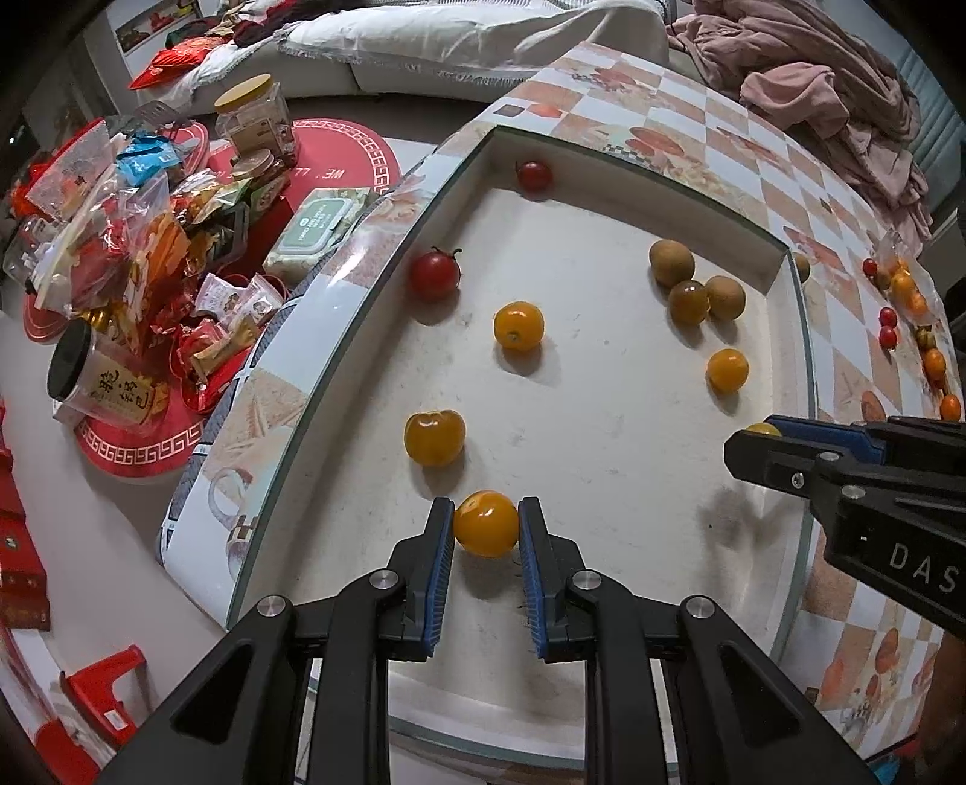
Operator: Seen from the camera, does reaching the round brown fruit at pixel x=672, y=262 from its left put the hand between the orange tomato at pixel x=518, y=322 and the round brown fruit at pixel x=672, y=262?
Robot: Yes
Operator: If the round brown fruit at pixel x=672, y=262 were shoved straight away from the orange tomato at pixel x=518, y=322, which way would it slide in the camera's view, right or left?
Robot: Right
